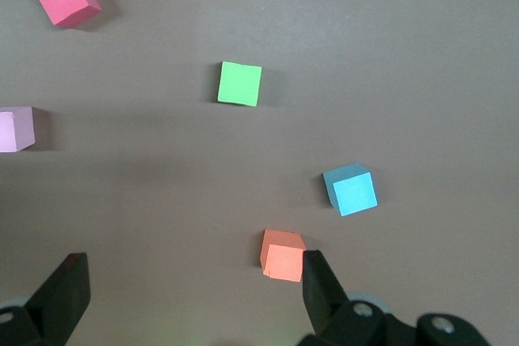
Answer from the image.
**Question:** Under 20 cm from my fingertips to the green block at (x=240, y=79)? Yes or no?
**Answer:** no

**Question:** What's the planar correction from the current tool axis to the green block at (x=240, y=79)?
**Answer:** right 4.4 cm, up 8.1 cm

